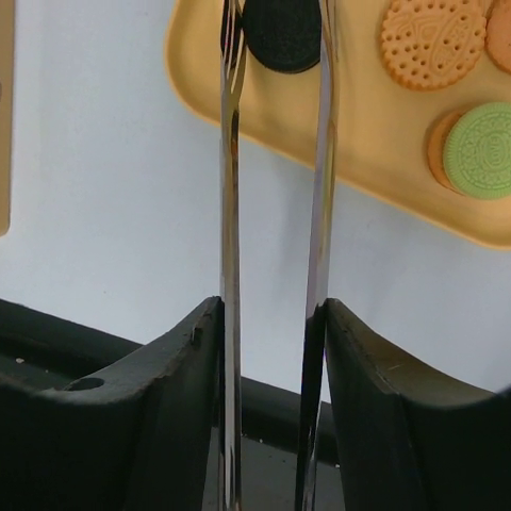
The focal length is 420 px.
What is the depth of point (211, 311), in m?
0.126
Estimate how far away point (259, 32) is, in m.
0.192
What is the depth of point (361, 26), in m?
0.201
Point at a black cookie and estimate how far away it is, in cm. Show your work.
Pixel: (282, 34)
Edge pixels: (245, 37), (320, 37)
Size in the image = 320 − 245 = 75 px
Actual size ≈ 3.5 cm
Depth = focal length × actual size ÷ size in the image = 420 × 3.5 ÷ 75 = 19.6 cm
